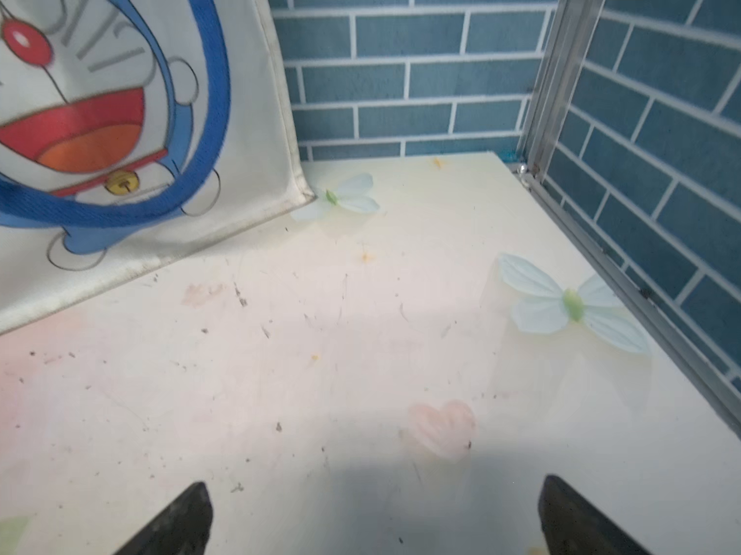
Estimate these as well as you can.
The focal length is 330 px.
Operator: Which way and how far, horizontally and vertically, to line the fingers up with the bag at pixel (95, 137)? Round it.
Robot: left: 17 cm and up: 8 cm
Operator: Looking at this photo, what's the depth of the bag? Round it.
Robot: 20 cm
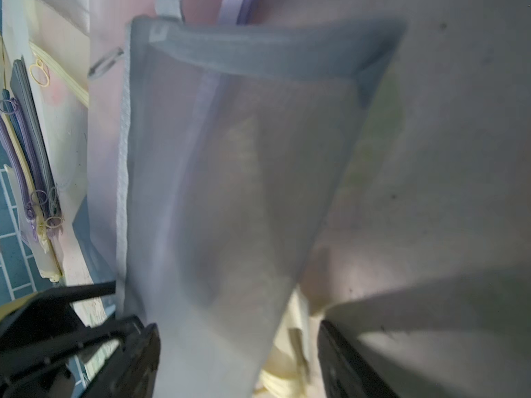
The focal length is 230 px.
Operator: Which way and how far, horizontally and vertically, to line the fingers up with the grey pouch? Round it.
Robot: right: 0 cm and up: 8 cm
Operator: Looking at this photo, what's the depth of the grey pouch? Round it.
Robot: 8 cm
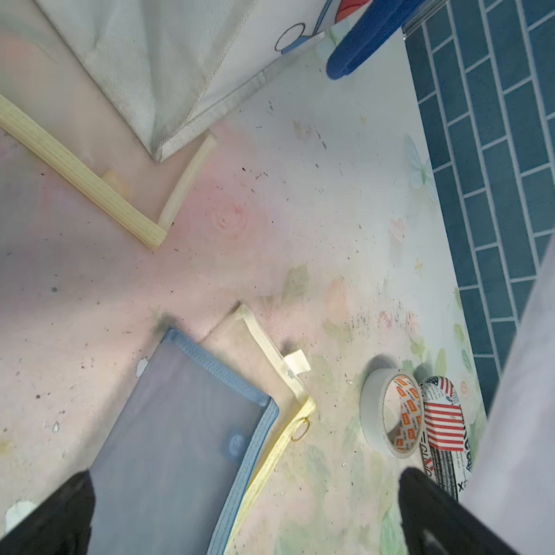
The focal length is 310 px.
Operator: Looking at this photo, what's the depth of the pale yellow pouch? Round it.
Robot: 27 cm
